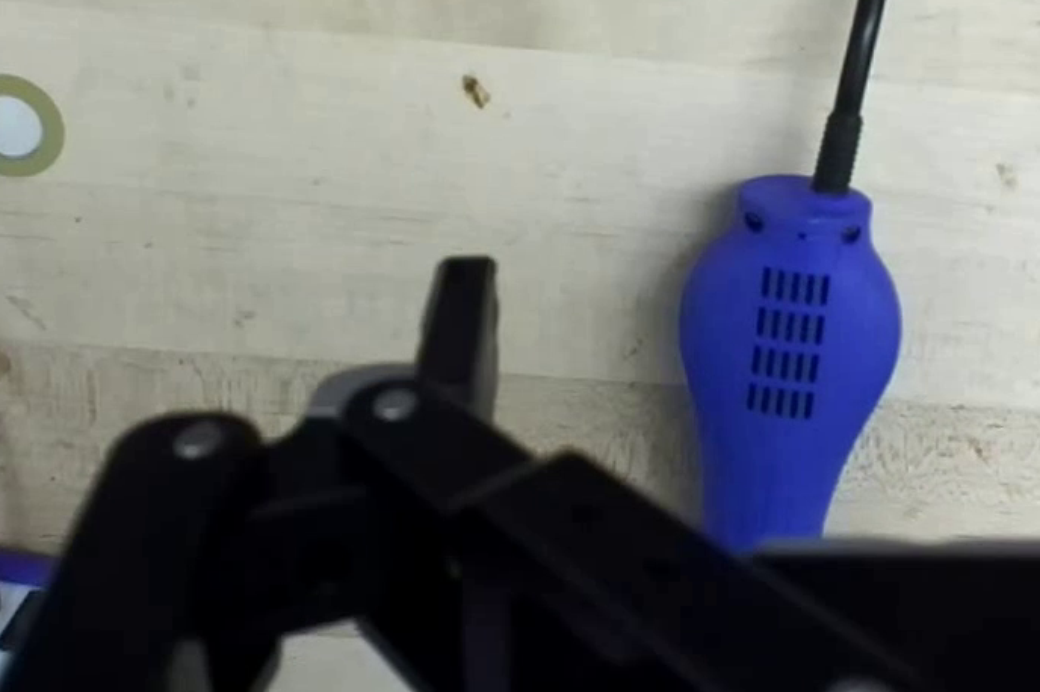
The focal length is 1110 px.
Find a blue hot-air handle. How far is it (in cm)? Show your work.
Position in the image: (788, 316)
Endpoints: (686, 373), (899, 343)
Apparent size = sqrt((899 - 686)^2 + (373 - 343)^2) = 215 px
Real size ≈ 5.3 cm
Depth = focal length * real size / apparent size = 1110 * 5.3 / 215 = 27.4 cm
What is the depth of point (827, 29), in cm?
28.1
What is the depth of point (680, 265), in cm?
30.0
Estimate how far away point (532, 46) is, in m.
0.279
